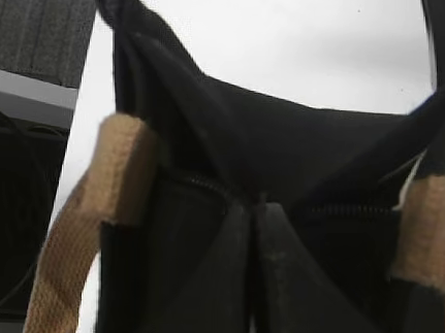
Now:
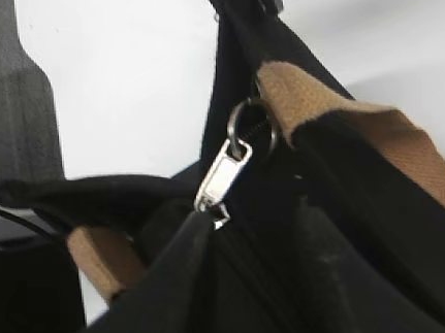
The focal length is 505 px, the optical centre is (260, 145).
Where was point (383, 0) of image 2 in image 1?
out of view
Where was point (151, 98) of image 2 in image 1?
[207, 56]
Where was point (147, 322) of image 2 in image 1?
on the gripper
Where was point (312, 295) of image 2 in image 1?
on the gripper
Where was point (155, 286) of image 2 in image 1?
on the gripper
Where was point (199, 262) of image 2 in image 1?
on the gripper
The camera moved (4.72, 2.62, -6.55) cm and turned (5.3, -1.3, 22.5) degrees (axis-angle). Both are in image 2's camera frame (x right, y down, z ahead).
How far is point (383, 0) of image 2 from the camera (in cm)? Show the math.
Match in image 1: out of view, so can't triangulate
Depth by eye ≈ 39.0 cm
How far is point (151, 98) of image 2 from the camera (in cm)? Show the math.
Match in image 1: (207, 56)
Lens distortion: small
Without the rotation = (207, 56) rotated by (-5.3, 1.3, -22.5) degrees = (198, 127)
Shift in x = 198 − 151 = 47 px
Pixels from centre = 198 − 260 = -62 px
Depth = (focal length × move right − pixels from centre × move ahead) ÷ shift = (505 × 4.72 − (-62) × (-6.55)) ÷ 47 = (2383.6 − 406.1) ÷ 47 = 1977.5 ÷ 47 = 42.1 cm
